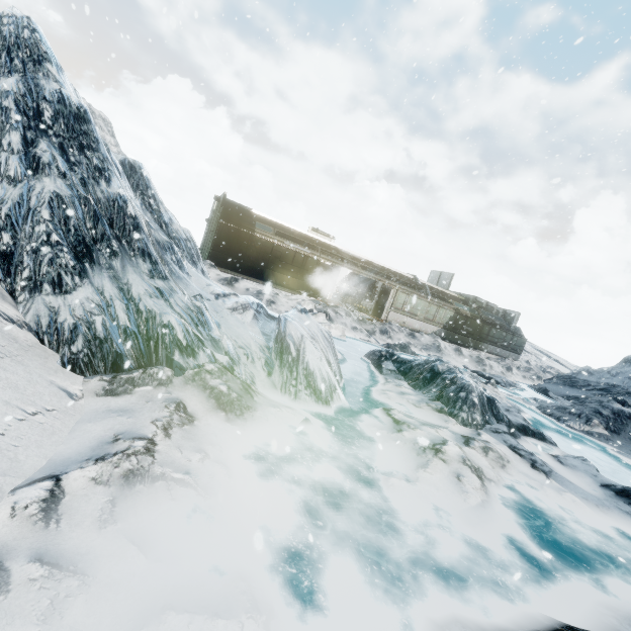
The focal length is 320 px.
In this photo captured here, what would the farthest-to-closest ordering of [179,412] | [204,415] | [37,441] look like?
1. [204,415]
2. [179,412]
3. [37,441]

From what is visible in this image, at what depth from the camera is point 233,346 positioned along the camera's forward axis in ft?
21.3

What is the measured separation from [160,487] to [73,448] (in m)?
0.93

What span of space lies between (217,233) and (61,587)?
19506mm

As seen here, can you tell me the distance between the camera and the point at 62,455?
302cm

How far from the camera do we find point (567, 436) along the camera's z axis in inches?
475

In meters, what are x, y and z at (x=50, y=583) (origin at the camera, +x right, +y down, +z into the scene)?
(-1.69, 1.71, 2.07)

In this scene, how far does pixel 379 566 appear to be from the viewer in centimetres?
335

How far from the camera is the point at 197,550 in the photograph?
108 inches

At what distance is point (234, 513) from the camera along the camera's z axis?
10.6 feet

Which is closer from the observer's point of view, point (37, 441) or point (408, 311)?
point (37, 441)

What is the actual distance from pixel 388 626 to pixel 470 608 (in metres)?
1.05

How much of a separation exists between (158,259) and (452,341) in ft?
93.1

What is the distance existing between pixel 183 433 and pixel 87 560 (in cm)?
164

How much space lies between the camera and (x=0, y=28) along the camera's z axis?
612 cm

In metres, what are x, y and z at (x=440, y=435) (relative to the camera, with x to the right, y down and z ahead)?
(2.54, 2.44, 6.57)

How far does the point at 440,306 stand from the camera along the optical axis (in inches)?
1109

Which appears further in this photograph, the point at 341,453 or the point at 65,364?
the point at 341,453

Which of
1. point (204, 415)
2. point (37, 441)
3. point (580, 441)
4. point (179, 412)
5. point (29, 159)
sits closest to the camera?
point (37, 441)

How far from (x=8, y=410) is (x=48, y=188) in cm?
391

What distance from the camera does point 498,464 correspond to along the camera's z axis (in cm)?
637

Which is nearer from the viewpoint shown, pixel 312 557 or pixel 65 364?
pixel 312 557

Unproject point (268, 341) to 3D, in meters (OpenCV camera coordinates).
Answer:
(-1.07, 0.59, 7.39)
